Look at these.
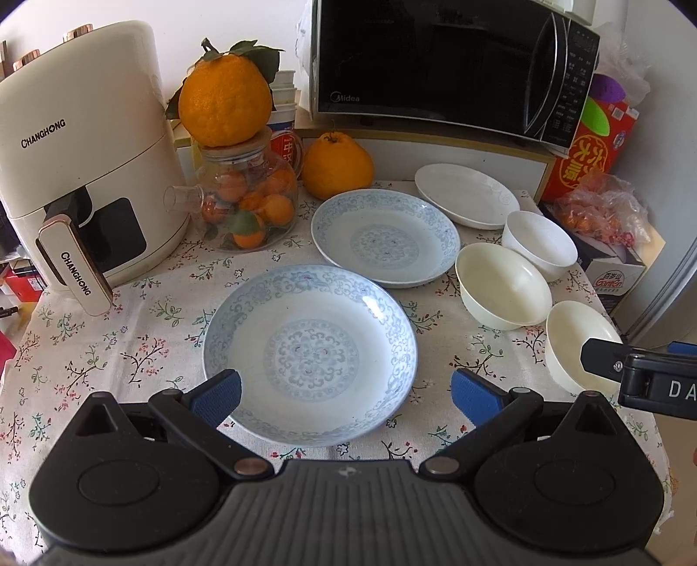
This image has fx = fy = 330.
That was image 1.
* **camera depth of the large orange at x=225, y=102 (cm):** 24.3
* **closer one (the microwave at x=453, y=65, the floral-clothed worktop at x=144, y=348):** floral-clothed worktop
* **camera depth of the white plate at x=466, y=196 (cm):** 50.3
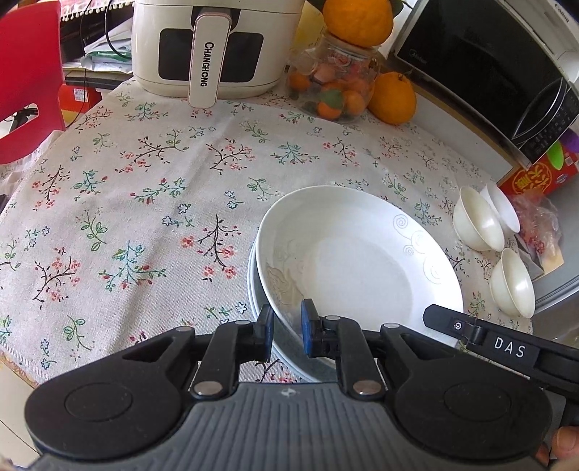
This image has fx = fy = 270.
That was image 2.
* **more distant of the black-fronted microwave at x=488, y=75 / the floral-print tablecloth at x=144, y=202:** black-fronted microwave
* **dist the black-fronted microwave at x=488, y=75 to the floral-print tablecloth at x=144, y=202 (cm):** 62.6
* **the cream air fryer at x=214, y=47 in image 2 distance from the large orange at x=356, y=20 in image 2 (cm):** 18.1
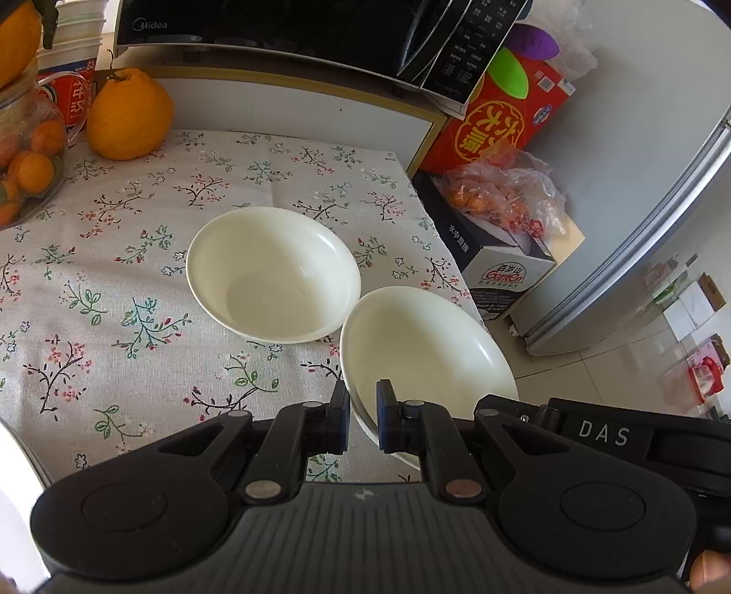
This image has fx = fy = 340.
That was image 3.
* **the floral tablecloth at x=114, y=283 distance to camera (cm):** 19.8
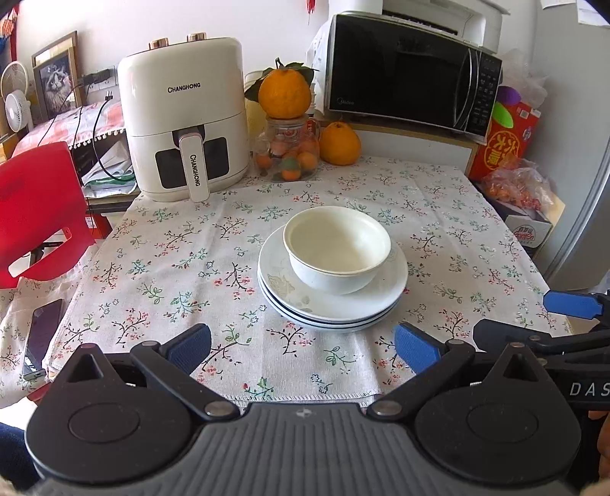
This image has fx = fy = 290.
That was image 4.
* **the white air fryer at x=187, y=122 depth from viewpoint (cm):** 40.4
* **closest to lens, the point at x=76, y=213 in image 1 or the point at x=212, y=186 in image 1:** point at x=76, y=213 in image 1
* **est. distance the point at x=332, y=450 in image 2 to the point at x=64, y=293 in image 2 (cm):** 23.0
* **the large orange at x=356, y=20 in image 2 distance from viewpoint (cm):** 23.8
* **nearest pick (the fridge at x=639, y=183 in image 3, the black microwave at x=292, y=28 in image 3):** black microwave
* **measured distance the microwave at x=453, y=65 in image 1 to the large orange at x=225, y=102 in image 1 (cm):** 32.6
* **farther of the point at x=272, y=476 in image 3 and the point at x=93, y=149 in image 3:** point at x=93, y=149 in image 3
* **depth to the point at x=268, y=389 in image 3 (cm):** 21.1
